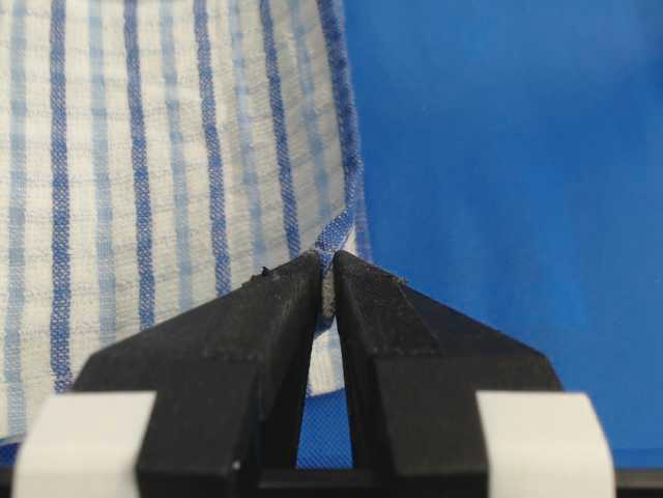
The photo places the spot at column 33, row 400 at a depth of 20 cm.
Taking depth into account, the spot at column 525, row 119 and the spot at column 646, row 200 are 6 cm apart.
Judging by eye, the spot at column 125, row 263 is 22 cm from the camera.
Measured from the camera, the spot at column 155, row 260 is 23 cm away.
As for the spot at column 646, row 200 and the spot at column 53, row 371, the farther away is the spot at column 646, row 200.
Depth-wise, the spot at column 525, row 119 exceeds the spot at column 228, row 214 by 5 cm.
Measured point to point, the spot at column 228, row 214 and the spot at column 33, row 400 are 9 cm apart.
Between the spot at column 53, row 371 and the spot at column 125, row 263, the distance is 4 cm.
